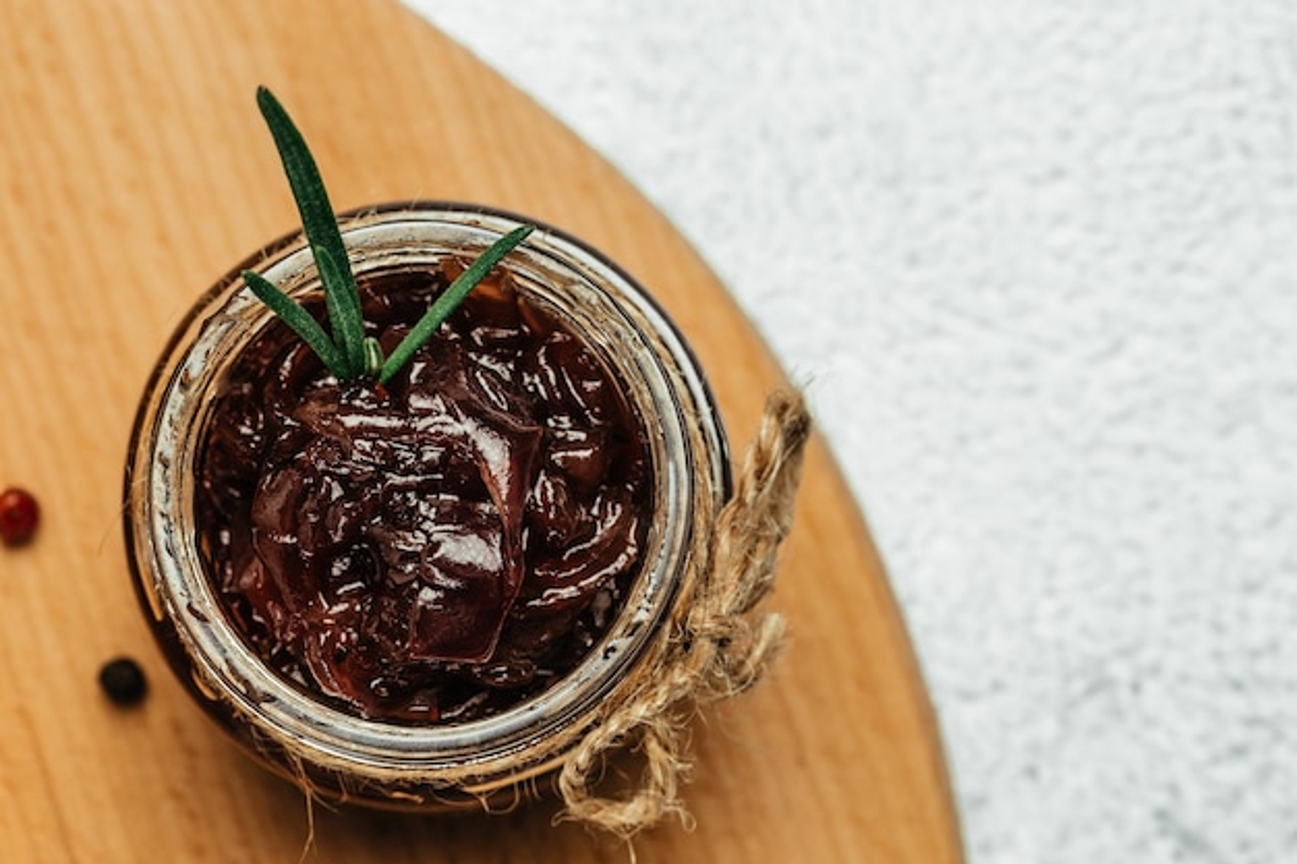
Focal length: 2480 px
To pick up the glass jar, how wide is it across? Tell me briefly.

roughly 6.4 centimeters

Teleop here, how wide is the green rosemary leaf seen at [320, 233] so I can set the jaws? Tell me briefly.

About 0.3 centimeters across.

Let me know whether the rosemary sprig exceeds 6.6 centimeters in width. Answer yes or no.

no

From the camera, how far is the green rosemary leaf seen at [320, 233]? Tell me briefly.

About 25.8 centimeters.

